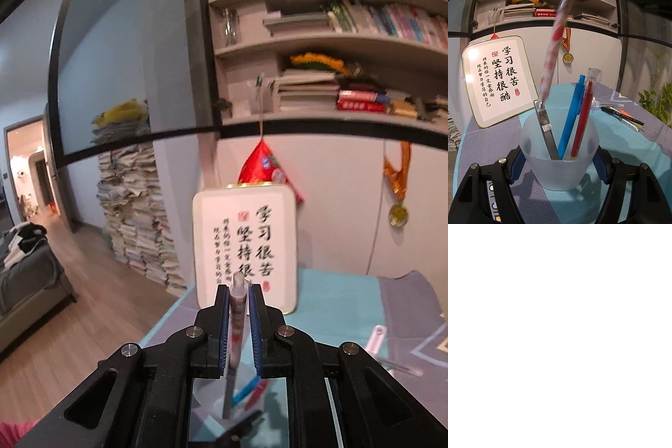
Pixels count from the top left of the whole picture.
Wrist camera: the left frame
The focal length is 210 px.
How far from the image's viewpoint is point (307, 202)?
58.9 centimetres

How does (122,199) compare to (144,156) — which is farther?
(122,199)

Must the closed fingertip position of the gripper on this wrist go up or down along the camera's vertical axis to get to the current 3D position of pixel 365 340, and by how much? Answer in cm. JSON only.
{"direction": "down", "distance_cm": 15.4}

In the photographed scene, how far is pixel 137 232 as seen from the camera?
49.38 inches

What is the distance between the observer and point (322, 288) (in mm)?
406

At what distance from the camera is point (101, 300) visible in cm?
121.1

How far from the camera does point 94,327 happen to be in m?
0.982

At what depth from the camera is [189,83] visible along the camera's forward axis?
55.5 centimetres

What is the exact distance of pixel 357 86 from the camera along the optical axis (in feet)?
1.599

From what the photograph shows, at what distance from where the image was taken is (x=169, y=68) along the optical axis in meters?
0.556

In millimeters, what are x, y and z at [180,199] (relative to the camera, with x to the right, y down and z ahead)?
(-160, -94, 779)

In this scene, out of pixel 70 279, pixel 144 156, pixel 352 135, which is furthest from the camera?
pixel 70 279

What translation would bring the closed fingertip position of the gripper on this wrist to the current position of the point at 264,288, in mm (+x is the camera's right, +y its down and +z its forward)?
(64, 75, 242)

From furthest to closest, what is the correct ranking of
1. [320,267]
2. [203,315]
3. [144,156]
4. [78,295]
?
[78,295]
[144,156]
[320,267]
[203,315]

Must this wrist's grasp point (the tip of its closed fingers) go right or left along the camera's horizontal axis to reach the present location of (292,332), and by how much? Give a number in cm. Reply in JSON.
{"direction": "right", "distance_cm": 1.7}

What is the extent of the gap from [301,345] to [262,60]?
2.542 feet

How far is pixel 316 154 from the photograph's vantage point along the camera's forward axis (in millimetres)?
517

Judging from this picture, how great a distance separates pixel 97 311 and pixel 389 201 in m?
1.564

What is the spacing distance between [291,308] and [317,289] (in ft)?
0.302

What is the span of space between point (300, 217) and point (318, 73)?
463 millimetres

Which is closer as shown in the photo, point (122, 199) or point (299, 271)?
point (299, 271)

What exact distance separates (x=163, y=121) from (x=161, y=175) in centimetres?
21.3

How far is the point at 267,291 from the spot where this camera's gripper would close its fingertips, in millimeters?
263

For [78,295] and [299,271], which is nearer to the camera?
[299,271]

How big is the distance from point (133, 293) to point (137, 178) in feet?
2.423

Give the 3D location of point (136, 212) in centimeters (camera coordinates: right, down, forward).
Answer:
(-52.2, -7.5, 118.7)

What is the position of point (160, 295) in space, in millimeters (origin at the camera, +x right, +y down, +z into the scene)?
(-400, 435, 1224)
